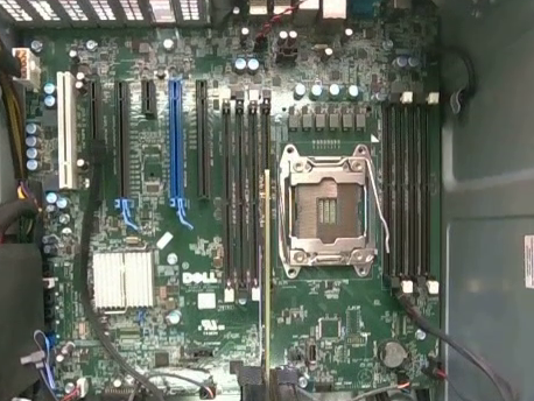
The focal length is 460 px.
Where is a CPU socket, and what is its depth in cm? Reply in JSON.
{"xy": [323, 190], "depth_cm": 35.7}
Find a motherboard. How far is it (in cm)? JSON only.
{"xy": [243, 195], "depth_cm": 35.6}
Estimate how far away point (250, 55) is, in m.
0.355
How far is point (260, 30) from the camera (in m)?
0.353
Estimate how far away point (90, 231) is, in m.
0.352
